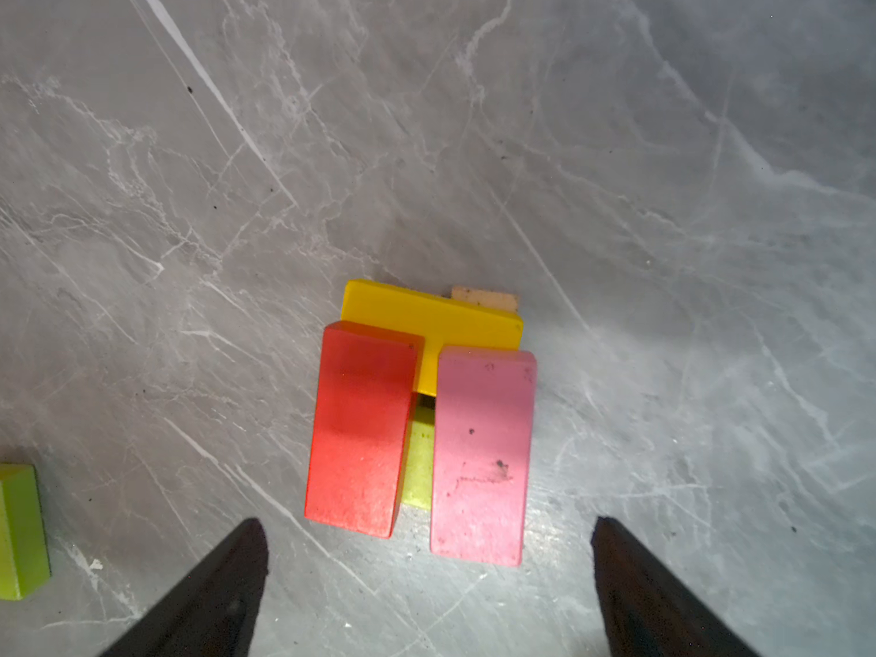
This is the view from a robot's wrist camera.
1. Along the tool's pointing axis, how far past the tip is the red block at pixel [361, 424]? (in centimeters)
Still 3.2 cm.
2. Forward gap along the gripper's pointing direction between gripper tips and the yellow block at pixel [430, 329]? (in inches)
Around 2.0 in forward.
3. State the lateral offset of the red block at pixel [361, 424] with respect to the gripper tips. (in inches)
0.8 in left, roughly.
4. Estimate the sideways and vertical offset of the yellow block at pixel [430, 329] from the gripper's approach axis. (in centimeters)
Shift 0.2 cm right and 2.7 cm up.
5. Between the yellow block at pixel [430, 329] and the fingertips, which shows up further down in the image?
In the image, the fingertips appear further down.
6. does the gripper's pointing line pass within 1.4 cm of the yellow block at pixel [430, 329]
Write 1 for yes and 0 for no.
0
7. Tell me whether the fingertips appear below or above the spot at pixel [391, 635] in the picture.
In the picture, the fingertips are above the spot at pixel [391, 635].
